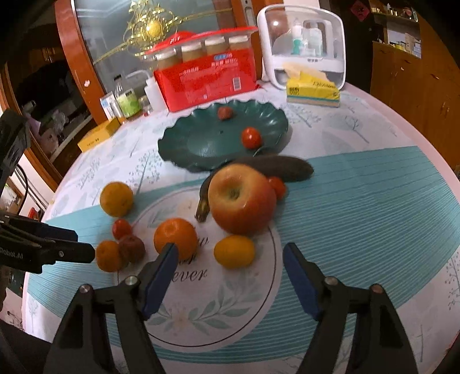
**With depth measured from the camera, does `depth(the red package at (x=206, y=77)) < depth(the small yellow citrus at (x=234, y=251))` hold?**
No

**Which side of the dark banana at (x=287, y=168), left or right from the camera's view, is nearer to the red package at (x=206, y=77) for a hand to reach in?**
Left

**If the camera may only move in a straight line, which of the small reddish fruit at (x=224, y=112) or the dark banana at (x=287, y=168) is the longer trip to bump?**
The small reddish fruit

